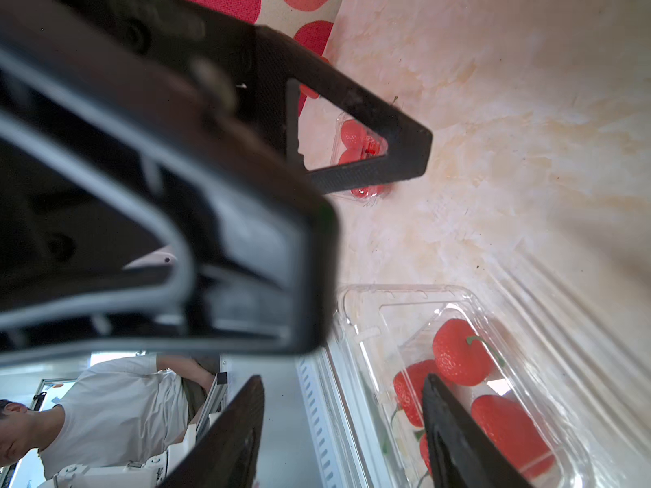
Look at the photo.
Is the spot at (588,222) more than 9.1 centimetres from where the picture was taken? yes
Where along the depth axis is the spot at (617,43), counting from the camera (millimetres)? 147 millimetres
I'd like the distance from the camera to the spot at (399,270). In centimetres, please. 26.5 centimetres
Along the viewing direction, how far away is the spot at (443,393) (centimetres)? 8.5 centimetres
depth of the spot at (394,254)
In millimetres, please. 274 millimetres
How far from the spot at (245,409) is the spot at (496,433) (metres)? 0.147 metres
